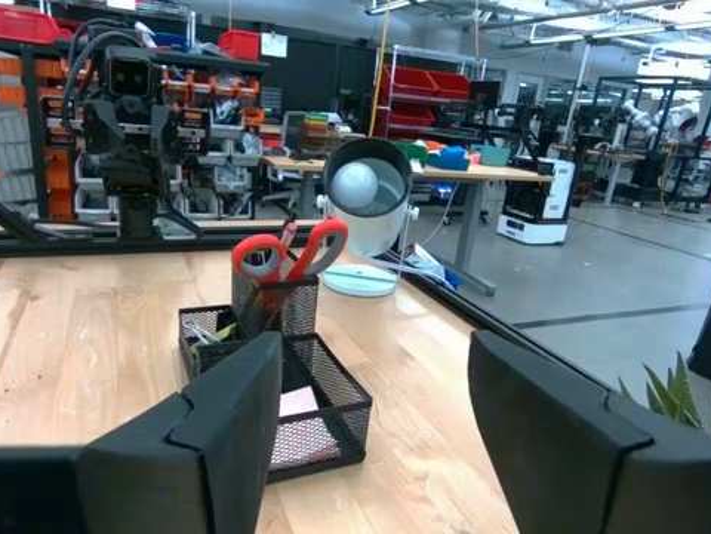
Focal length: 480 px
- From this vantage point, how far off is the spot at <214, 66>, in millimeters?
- 2126 mm
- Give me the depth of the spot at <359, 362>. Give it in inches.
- 18.7 in
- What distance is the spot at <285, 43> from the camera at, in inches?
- 178.1 in
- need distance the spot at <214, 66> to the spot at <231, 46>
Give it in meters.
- 0.166 m
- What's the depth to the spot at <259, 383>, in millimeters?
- 80 mm
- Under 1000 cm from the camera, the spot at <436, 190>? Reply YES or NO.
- YES
